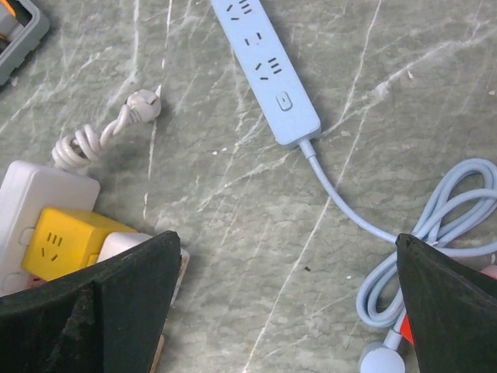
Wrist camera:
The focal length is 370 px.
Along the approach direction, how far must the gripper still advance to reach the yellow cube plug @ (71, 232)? about 3.7 in
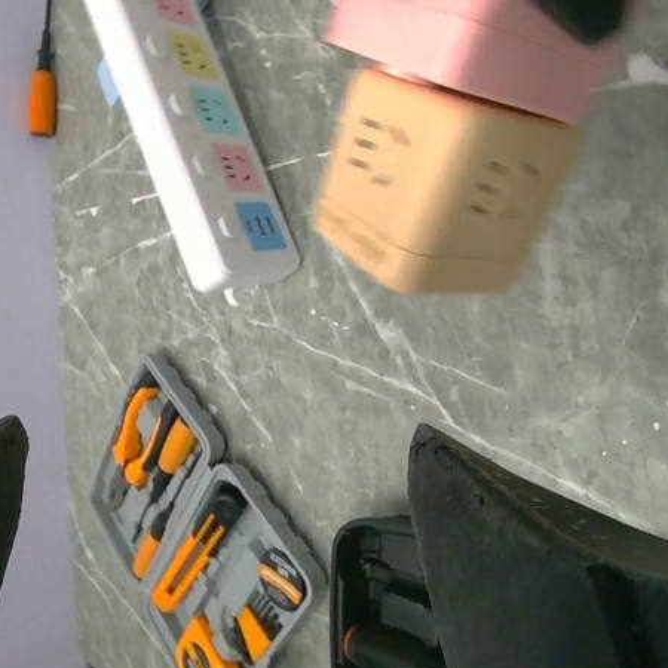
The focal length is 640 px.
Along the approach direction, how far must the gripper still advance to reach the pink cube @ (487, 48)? about 3.2 in
